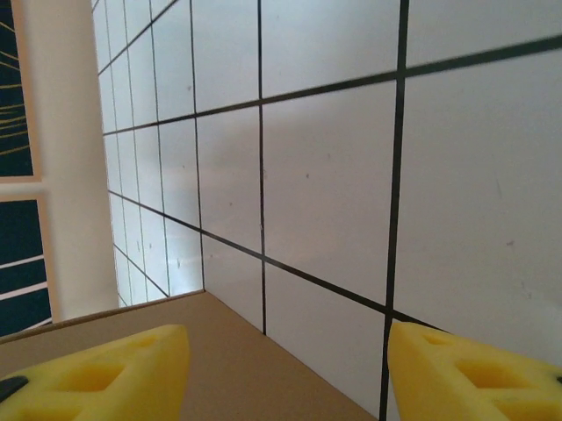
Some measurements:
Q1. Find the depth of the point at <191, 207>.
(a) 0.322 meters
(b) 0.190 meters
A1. a

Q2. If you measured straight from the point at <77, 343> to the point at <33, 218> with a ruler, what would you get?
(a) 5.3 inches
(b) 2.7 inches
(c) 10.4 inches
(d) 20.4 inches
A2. d

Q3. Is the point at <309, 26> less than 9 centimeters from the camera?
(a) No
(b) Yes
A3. a

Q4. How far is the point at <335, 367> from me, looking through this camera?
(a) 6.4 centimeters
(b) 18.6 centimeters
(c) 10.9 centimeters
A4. b

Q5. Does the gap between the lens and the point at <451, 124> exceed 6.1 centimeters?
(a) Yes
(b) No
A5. a

